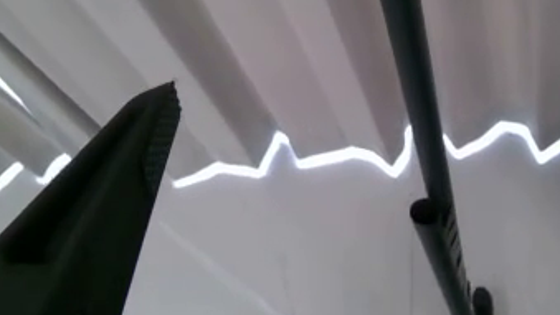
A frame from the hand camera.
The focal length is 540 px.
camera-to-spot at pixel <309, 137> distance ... 1.333 m
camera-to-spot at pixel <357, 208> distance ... 1.299 m
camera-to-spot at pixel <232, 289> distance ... 1.317 m
